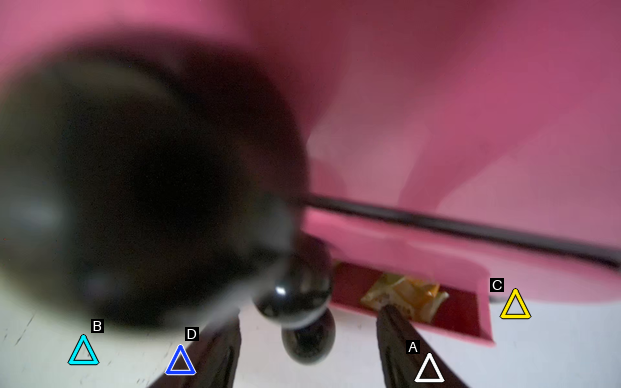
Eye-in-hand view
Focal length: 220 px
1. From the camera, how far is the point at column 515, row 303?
140 mm
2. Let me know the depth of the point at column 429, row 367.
62 mm
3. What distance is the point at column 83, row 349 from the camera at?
169 mm
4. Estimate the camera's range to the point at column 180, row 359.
65 mm
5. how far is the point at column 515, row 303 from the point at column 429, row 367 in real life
128 mm
